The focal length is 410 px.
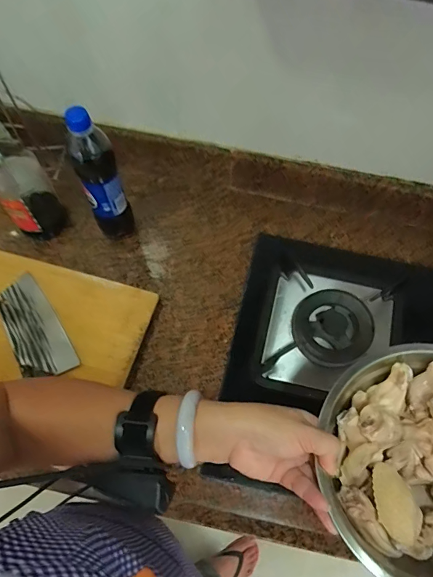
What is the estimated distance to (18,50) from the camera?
3.286ft

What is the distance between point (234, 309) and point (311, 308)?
0.128 m

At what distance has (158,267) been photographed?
73.4 cm

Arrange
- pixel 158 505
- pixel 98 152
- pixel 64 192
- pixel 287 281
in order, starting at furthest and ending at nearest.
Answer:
pixel 64 192, pixel 287 281, pixel 98 152, pixel 158 505

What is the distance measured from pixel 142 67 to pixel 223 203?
0.574 m

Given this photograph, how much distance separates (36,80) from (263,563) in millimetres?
1535

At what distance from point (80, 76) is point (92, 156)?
629 mm

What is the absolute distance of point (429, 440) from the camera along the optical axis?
376 mm

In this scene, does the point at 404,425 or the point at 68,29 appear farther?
the point at 68,29

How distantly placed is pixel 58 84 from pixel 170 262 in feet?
2.240

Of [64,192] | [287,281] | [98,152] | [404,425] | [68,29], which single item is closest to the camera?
[404,425]

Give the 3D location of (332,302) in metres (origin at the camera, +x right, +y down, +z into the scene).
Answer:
(0.189, 0.025, 0.653)

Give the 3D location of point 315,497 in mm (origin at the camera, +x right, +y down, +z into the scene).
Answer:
(87, 183, 331)

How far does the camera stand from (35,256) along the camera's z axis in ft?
2.439

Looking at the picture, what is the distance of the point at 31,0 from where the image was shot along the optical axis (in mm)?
812

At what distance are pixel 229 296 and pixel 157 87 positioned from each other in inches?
32.00

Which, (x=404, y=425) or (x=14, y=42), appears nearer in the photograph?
(x=404, y=425)

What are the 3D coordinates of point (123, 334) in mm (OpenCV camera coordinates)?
(-146, 76, 654)

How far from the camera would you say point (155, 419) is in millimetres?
354

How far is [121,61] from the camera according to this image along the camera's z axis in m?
1.117

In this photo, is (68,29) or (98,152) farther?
(68,29)

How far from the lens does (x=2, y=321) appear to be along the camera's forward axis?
2.192 ft

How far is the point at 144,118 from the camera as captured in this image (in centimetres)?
132.8
